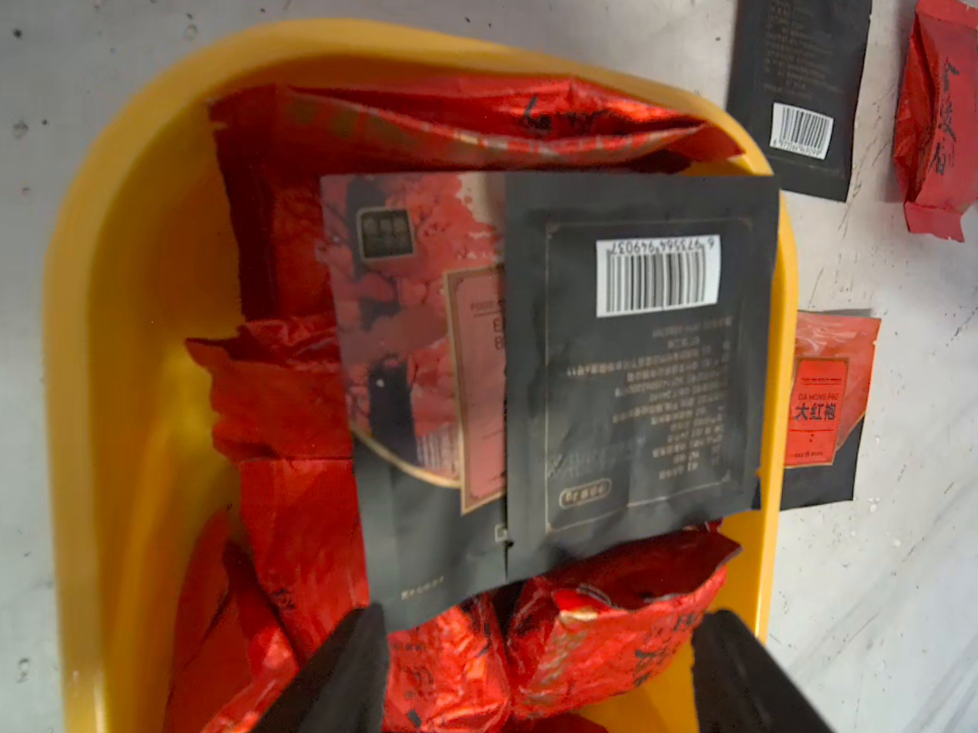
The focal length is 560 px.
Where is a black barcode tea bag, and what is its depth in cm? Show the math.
Location: (637, 256)
Opposite edges: (638, 539), (643, 175)
Size in pixels = √((643 - 638)² + (539 - 175)²) = 364 px
Actual size ≈ 8.9 cm
Distance = focal length × actual size / size in pixels = 560 × 8.9 / 364 = 13.7 cm
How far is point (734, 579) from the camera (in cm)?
17.3
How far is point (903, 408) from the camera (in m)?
0.309
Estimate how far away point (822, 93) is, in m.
0.239
